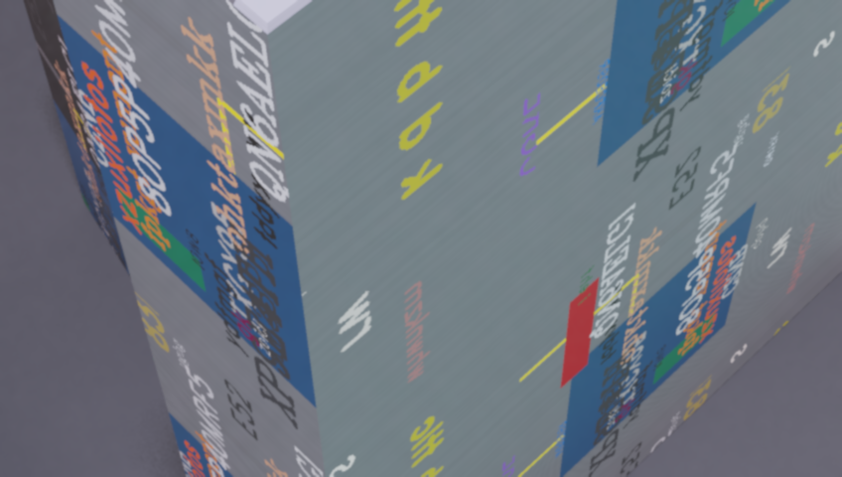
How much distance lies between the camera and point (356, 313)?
0.315 metres

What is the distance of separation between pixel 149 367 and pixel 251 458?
159 millimetres

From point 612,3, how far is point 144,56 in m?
0.079

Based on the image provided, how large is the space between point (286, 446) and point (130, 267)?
0.147ft

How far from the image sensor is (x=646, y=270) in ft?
1.364

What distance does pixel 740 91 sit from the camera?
0.386 metres

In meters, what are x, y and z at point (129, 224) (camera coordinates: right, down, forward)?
(-0.052, -0.003, 0.344)

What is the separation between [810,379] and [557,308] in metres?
0.170

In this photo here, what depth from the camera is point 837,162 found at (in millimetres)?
474

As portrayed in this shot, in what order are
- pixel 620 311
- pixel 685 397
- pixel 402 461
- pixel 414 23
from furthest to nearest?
pixel 685 397
pixel 620 311
pixel 402 461
pixel 414 23

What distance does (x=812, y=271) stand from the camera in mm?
527

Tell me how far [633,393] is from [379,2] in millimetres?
235

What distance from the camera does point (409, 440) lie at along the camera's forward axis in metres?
0.374

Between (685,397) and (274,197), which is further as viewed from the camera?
(685,397)

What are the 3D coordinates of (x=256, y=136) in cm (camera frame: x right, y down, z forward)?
(-2.3, -1.4, 26.5)

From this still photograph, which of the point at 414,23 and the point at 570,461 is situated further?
the point at 570,461

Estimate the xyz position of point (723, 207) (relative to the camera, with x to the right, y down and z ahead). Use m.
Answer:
(0.067, -0.007, 0.427)

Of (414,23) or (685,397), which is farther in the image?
(685,397)

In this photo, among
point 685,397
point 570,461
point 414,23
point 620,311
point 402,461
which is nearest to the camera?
point 414,23

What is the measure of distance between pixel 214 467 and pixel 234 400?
0.054 meters

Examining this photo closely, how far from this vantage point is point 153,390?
536 mm

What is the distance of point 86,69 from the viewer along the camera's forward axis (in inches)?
12.00

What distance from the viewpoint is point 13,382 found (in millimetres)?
538
